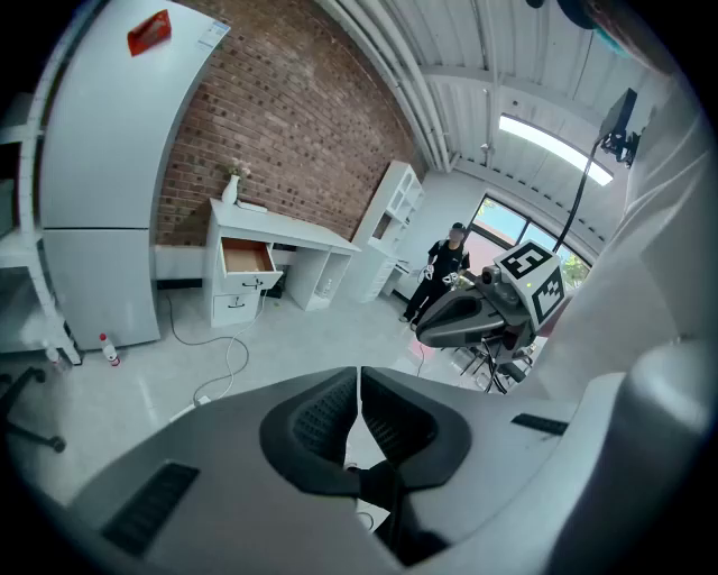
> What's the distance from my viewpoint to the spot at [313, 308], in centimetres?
183.9 cm
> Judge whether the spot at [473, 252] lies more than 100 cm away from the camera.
yes
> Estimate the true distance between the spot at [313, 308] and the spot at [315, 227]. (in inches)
35.2 in
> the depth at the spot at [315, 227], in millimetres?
1771 mm
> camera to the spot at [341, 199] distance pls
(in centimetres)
205.0 cm
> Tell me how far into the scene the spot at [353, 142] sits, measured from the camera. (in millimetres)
1642 mm
